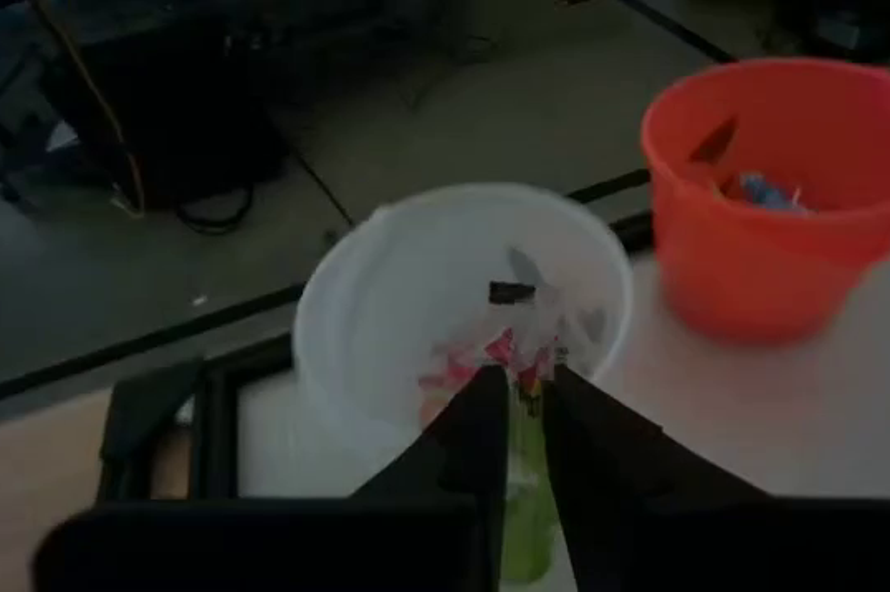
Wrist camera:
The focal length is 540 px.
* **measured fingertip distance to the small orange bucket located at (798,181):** 316 mm
